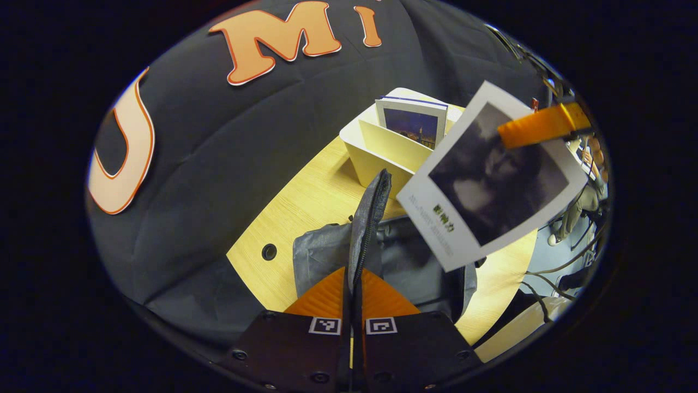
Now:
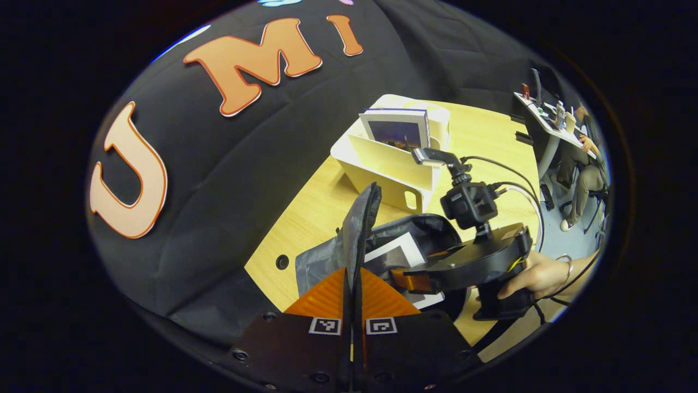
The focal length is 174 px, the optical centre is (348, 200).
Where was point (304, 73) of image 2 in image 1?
[321, 55]
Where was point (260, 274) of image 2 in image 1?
[244, 264]
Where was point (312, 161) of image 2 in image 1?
[313, 145]
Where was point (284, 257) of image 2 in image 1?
[272, 247]
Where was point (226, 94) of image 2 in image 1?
[238, 63]
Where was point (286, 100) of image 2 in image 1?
[298, 77]
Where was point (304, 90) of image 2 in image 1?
[317, 71]
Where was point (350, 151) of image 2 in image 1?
[360, 137]
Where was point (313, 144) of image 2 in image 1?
[316, 128]
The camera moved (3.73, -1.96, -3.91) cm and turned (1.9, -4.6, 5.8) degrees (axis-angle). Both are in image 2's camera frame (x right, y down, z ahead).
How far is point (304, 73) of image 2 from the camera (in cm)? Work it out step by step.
In image 1: (321, 55)
Lens distortion: too large to triangulate
Depth by eye ≈ 40.0 cm
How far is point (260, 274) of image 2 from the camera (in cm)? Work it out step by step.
In image 1: (244, 264)
Lens distortion: too large to triangulate
Depth by eye ≈ 51.5 cm
